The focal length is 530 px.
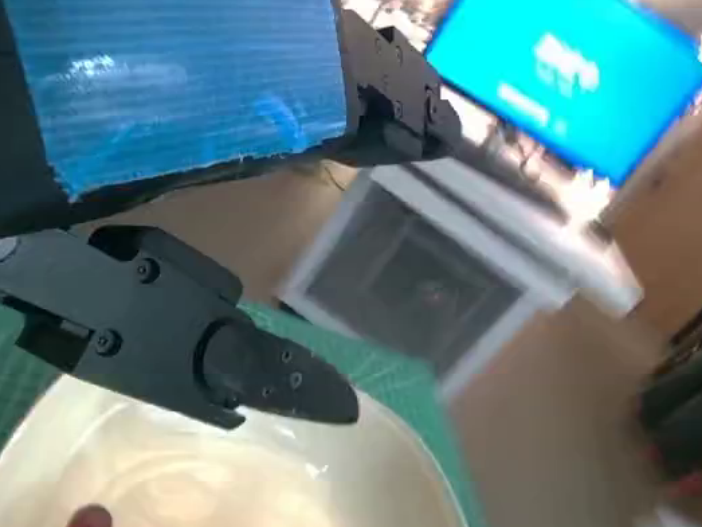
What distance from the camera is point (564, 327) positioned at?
2.33 m

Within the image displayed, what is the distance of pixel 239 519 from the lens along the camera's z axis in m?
0.28

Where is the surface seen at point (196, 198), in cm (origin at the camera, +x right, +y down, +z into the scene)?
(-53.7, -22.7, 183.1)

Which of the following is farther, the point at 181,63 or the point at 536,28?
the point at 536,28

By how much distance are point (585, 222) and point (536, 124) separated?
345 millimetres

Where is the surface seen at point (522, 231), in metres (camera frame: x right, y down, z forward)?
(0.357, -0.066, 1.090)

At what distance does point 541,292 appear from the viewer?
115.5 centimetres

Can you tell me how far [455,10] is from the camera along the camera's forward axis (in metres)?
1.05

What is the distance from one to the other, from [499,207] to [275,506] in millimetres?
903

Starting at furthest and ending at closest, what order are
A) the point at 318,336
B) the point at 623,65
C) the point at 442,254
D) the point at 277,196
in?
the point at 277,196 > the point at 442,254 > the point at 623,65 > the point at 318,336

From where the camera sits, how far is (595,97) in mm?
1033

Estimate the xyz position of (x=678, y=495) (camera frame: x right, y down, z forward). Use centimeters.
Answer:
(101.9, 72.0, 163.4)

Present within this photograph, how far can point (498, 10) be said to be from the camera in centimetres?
102.2

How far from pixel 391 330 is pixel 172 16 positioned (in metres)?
1.54

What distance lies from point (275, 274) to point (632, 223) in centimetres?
169.0

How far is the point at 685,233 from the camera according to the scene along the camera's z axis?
2.25 meters

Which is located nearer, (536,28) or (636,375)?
(536,28)

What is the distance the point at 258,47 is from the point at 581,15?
1.11 metres

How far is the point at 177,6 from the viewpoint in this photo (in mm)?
61

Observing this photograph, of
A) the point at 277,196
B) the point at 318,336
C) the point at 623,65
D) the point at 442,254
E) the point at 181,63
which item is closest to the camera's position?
the point at 181,63

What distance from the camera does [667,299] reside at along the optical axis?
2260 mm

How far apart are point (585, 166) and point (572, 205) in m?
0.26

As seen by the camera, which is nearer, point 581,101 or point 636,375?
point 581,101
